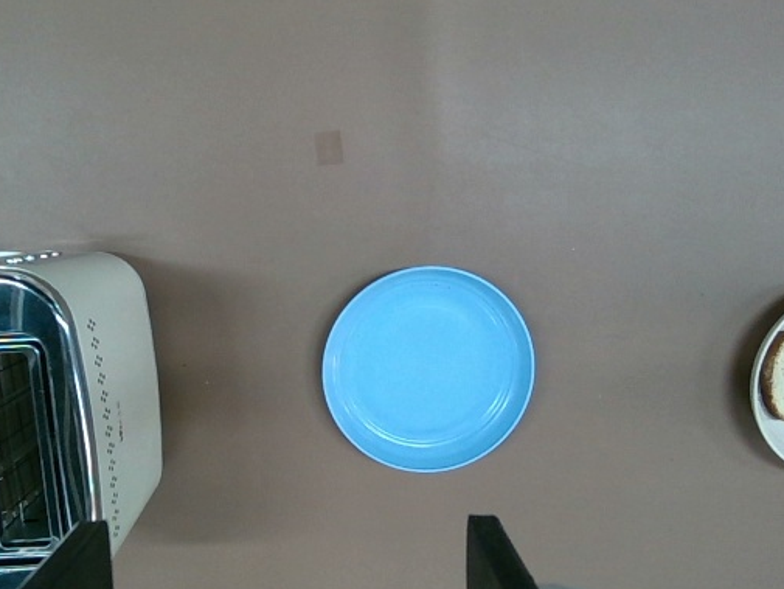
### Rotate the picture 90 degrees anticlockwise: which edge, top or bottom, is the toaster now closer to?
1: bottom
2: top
1

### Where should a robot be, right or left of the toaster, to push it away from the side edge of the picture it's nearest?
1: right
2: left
2

